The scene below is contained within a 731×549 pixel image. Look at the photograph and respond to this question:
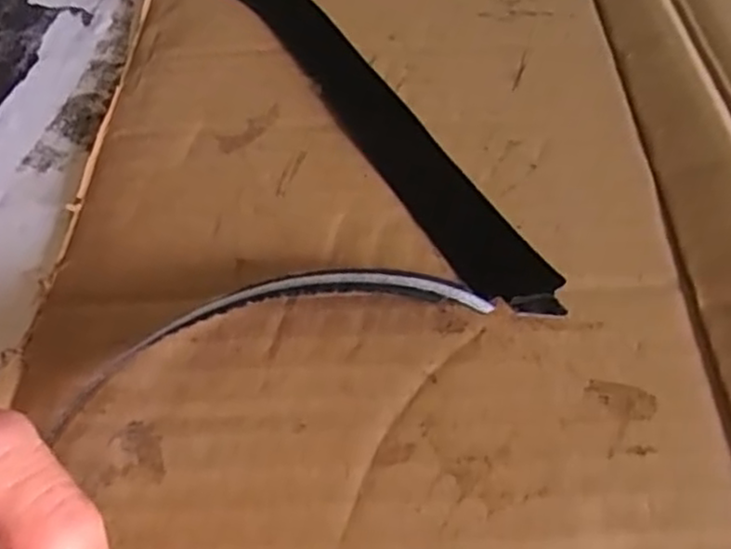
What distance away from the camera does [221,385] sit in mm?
158

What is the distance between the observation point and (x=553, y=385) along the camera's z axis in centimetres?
15.4

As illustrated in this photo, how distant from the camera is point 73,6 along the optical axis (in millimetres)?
272

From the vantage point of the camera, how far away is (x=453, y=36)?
0.233 m

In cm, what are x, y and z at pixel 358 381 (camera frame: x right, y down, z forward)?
(-0.1, 2.3, 15.8)

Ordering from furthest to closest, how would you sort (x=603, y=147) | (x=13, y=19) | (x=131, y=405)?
(x=13, y=19) > (x=603, y=147) > (x=131, y=405)

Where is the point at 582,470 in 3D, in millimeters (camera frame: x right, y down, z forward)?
(43, 39, 142)

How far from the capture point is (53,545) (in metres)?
0.112

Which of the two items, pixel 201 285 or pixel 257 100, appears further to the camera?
pixel 257 100

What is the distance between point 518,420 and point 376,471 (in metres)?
0.031

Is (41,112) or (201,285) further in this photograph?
(41,112)

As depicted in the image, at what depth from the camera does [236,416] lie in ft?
0.504

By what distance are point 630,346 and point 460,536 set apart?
5.8 centimetres

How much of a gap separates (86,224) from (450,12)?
14.0 cm

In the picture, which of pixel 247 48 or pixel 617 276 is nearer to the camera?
pixel 617 276

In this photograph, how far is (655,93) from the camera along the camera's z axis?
210 millimetres

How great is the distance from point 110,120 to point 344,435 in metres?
0.129

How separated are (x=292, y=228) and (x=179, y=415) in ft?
0.184

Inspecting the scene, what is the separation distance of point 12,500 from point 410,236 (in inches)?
4.12

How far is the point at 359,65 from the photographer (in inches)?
8.87

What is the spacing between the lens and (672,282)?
6.70 inches

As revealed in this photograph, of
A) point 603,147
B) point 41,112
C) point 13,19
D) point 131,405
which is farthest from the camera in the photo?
point 13,19

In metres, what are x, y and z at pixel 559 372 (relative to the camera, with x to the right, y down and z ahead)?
(0.043, 0.022, 0.157)
